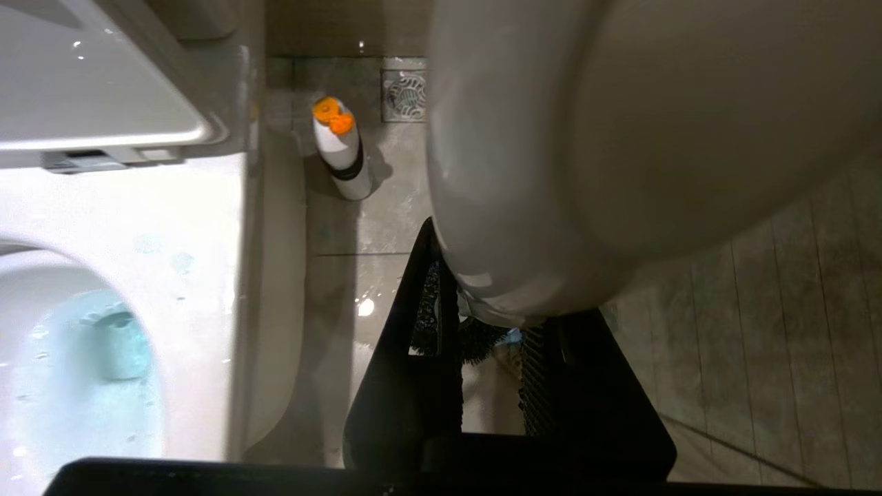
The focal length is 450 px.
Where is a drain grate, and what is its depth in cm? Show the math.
Position in the image: (402, 81)
Edges: (404, 70), (404, 122)
Span in the image = 122 - 70 = 52 px
Actual span ~ 9.7 cm
Depth = focal length * actual span / span in the image = 450 * 9.7 / 52 = 83.9 cm
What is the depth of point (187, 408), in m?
0.33
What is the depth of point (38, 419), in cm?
45.3
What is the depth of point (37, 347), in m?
0.46
